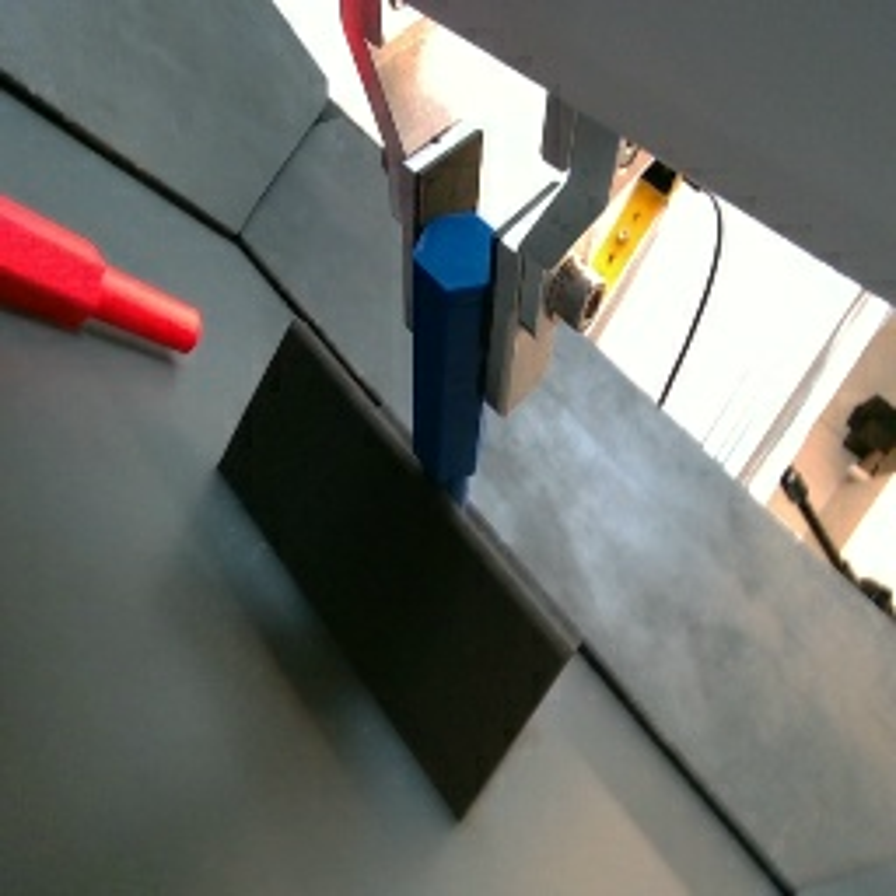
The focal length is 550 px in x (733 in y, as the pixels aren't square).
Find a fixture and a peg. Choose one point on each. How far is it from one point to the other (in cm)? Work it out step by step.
Fixture: at (369, 579), depth ~ 16.6 cm
Peg: at (449, 334), depth ~ 12.6 cm
Offset across the image ~ 5.5 cm
Depth offset = 16.6 - 12.6 = 4.0 cm
Distance = sqrt(offset across the image**2 + depth offset**2) = sqrt(5.5**2 + 4.0**2) = 6.8 cm
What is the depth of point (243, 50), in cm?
50.2
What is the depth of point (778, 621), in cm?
39.4
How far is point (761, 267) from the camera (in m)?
0.531
